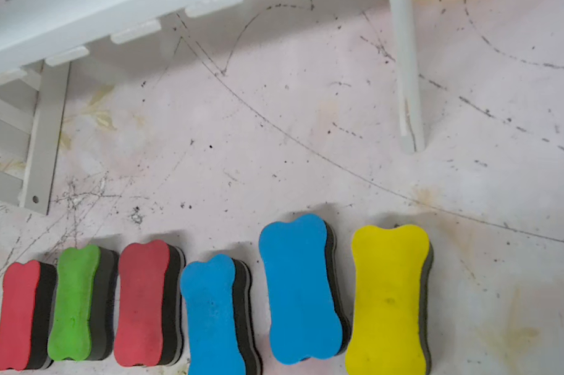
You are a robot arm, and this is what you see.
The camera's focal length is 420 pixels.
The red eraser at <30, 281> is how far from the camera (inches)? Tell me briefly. Around 12 in.
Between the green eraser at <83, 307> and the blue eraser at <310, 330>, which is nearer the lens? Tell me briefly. The blue eraser, I think.
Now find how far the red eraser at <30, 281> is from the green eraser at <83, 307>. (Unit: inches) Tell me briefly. ~2 in
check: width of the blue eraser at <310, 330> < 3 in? Yes
